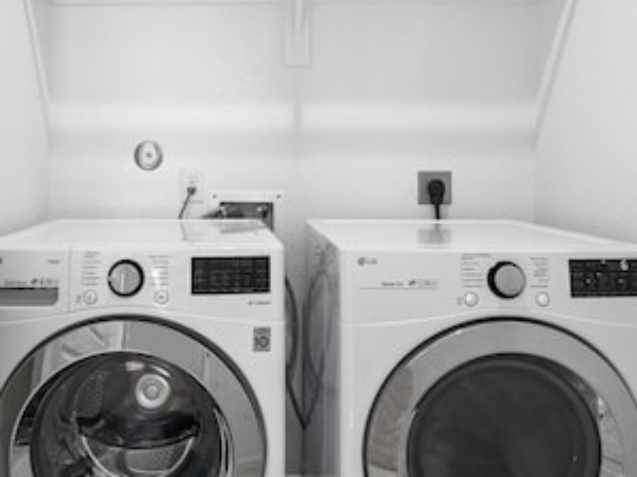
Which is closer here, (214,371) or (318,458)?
(214,371)

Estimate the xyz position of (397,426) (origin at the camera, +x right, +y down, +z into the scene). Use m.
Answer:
(0.15, 0.38, 1.49)

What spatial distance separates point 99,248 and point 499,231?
1098 mm

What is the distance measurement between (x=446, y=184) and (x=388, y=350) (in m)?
0.94

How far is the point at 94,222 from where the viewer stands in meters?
2.04

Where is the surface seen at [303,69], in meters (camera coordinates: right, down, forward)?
(-0.05, -0.55, 2.22)

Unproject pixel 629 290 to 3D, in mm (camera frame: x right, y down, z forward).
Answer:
(635, 101, 1545)

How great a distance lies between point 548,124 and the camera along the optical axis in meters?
2.24

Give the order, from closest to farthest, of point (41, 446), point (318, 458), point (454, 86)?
point (41, 446) → point (318, 458) → point (454, 86)

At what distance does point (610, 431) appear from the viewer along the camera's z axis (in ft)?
5.04

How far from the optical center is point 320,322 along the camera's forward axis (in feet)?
5.93

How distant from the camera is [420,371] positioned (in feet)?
4.87

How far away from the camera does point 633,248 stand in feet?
5.18

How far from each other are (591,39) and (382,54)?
61 cm

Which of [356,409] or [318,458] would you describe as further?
[318,458]

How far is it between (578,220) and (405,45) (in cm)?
75

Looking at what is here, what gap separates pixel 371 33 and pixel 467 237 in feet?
2.69

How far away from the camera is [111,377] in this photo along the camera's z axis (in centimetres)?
148

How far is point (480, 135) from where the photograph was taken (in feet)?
7.61

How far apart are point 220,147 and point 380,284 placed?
3.03 ft

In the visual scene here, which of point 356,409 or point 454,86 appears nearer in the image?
point 356,409

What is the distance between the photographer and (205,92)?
7.17 ft

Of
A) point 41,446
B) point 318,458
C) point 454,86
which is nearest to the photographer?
point 41,446
